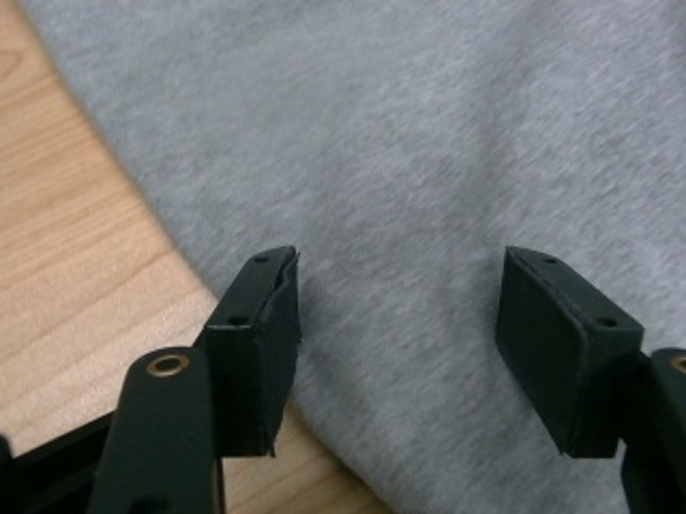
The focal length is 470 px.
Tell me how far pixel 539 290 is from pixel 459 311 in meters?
0.020

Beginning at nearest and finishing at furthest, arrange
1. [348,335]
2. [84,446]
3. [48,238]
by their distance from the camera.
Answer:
[84,446] → [348,335] → [48,238]

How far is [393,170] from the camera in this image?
113 millimetres

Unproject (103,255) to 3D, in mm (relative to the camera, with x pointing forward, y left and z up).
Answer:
(124, 63, 0)

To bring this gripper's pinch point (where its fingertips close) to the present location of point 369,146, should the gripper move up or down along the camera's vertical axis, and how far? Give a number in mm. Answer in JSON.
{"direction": "up", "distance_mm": 36}

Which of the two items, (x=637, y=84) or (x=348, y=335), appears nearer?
(x=348, y=335)

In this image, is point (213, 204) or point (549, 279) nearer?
point (549, 279)

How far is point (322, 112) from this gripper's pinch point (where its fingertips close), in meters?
0.053

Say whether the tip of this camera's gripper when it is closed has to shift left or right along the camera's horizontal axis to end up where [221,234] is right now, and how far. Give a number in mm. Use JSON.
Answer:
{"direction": "left", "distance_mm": 40}

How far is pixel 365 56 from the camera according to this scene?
14.3 cm

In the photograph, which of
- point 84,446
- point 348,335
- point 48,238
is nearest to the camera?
point 84,446

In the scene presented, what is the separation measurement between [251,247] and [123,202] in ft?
0.166

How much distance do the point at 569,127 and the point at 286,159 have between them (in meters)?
0.075

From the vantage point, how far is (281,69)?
5.50 inches

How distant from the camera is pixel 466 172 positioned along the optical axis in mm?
113

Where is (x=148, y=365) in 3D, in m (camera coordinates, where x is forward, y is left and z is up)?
(0.067, 0.028, -0.015)

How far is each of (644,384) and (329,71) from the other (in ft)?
0.375

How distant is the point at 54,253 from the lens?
12.5 cm

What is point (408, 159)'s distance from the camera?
116 millimetres

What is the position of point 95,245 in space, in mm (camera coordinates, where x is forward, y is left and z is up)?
(125, 66, 3)

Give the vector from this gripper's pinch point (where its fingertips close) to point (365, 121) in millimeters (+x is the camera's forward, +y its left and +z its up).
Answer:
(11, 6, 44)

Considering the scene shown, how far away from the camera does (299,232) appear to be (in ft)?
0.347

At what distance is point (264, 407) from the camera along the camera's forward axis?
7.2 centimetres

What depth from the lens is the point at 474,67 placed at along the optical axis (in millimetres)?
139

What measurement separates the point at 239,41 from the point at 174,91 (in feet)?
0.101

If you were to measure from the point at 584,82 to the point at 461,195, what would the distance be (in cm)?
5.9
